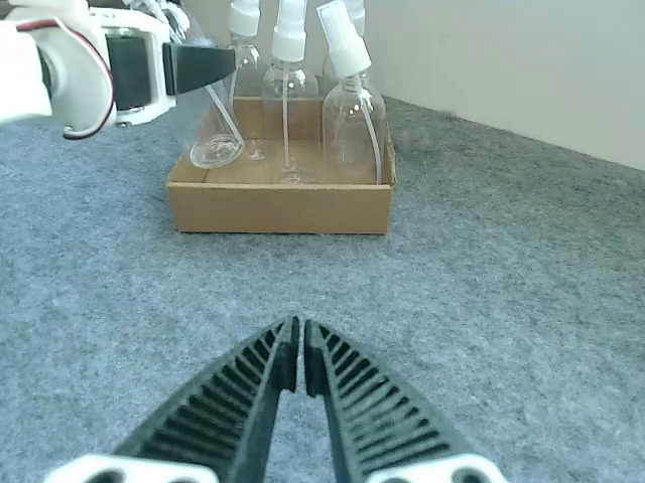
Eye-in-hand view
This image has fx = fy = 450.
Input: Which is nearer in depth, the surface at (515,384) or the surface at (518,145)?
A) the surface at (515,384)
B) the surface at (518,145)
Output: A
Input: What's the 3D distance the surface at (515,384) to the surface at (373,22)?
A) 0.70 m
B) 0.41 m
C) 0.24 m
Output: B
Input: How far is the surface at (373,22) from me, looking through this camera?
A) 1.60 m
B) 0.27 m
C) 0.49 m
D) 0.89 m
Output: C
